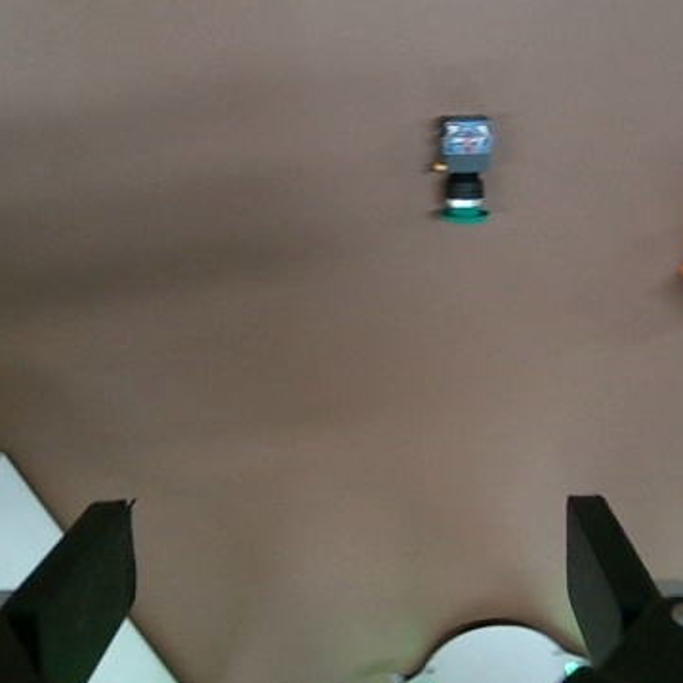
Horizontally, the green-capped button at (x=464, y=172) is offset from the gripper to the right.
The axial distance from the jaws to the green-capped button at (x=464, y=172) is 38.9cm.
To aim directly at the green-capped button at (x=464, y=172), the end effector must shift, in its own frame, up.
